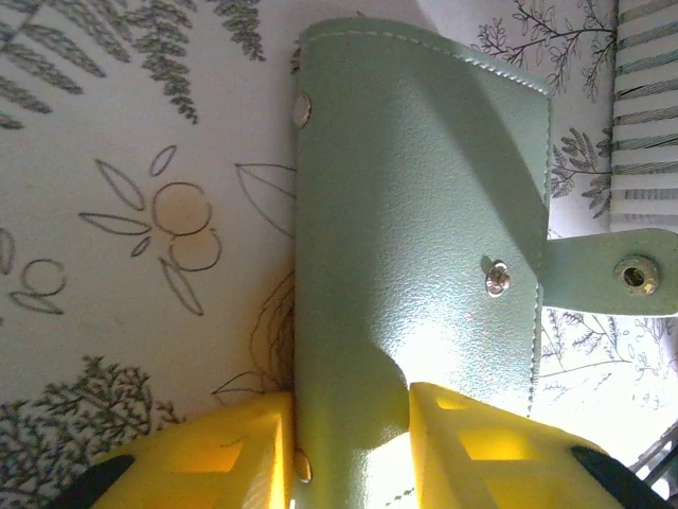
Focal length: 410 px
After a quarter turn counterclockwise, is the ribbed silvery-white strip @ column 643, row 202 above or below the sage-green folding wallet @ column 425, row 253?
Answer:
above
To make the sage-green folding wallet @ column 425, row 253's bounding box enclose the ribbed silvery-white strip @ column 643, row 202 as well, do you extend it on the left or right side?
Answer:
right
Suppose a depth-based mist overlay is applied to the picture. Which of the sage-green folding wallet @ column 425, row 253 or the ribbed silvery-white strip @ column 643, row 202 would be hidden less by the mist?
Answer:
the sage-green folding wallet
